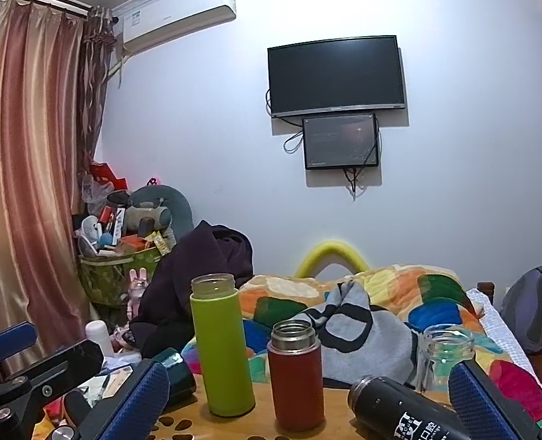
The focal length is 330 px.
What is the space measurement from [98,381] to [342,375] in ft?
2.244

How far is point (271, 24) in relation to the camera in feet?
5.989

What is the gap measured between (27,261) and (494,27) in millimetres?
2977

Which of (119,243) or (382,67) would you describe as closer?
(382,67)

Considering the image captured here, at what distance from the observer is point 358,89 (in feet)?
5.481

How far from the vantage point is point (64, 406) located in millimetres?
620

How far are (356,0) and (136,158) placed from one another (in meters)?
1.762

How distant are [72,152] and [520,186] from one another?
2.798 metres

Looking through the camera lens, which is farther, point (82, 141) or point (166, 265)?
point (82, 141)

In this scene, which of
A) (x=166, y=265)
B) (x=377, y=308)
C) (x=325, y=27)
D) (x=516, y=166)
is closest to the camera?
(x=377, y=308)

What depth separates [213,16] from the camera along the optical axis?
186.3 centimetres

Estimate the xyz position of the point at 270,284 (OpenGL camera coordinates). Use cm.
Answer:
(-0.2, -21.0, -108.0)

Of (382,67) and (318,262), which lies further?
(318,262)

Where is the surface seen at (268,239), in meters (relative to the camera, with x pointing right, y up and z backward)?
(-0.018, -0.114, -1.999)

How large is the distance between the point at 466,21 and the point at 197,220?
208.2cm

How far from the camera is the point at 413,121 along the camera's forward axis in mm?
1660

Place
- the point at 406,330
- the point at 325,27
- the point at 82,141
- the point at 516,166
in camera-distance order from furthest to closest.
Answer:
1. the point at 82,141
2. the point at 325,27
3. the point at 516,166
4. the point at 406,330

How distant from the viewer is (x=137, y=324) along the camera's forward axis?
110.6 cm

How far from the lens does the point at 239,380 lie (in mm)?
378

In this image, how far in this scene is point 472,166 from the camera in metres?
1.583

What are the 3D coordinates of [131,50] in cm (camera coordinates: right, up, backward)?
(-105.2, 129.4, -212.2)

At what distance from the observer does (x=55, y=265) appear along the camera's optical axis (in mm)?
1669

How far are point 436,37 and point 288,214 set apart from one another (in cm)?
138.5
